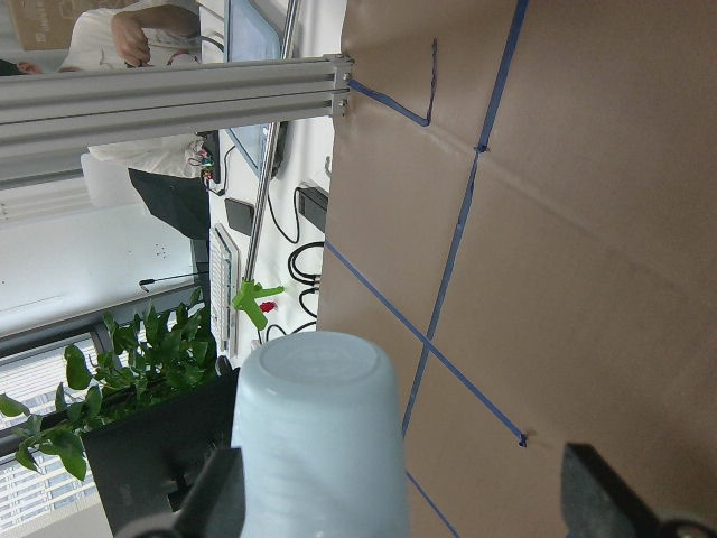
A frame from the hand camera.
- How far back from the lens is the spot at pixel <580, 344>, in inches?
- Maybe 18 in.
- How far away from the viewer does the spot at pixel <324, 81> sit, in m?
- Depth: 0.59 m.
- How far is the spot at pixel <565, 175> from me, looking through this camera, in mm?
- Approximately 417 mm.
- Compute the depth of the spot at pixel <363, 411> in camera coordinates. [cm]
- It's roughly 17 cm from the lens.
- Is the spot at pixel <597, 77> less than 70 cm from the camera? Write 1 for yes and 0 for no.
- 1
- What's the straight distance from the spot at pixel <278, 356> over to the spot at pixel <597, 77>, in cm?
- 32 cm or so.
